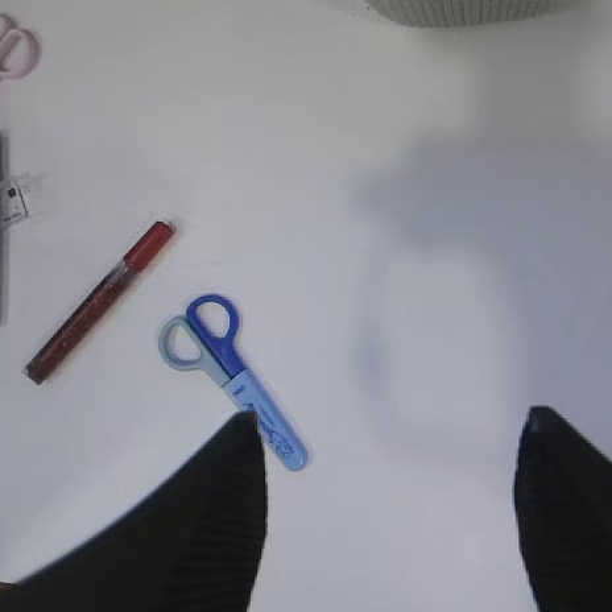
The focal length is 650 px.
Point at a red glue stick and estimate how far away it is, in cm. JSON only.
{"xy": [98, 301], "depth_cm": 40.9}
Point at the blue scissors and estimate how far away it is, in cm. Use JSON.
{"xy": [226, 376], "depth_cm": 39.7}
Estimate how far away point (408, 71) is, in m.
0.401
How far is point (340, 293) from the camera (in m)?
0.397
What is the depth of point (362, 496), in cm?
38.5
